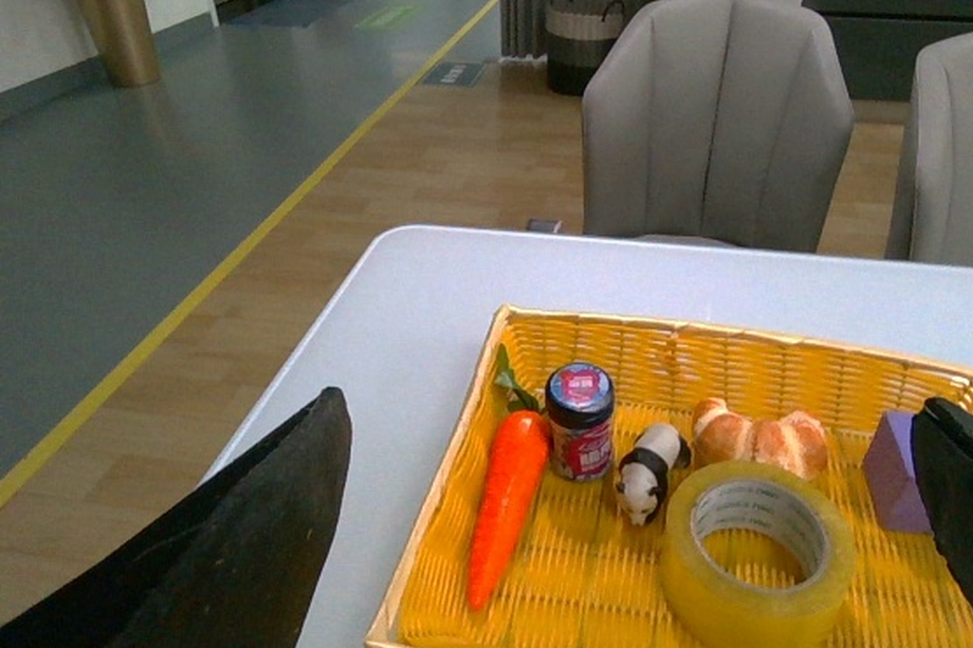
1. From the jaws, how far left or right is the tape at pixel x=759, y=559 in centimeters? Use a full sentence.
Seen from the wrist camera, the tape at pixel x=759, y=559 is offset from the fingertips by 12.4 cm right.
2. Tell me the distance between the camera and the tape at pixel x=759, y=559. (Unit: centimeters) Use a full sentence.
The tape at pixel x=759, y=559 sits 46.0 cm from the camera.
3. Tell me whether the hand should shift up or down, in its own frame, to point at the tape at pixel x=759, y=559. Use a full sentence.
For pointing at the tape at pixel x=759, y=559, the required vertical shift in the tool frame is down.
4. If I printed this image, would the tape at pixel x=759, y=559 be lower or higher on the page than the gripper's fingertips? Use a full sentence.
In the image, the tape at pixel x=759, y=559 appears lower than the gripper's fingertips.
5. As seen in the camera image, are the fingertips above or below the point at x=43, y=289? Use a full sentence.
The fingertips appear below the point at x=43, y=289 in the camera image.
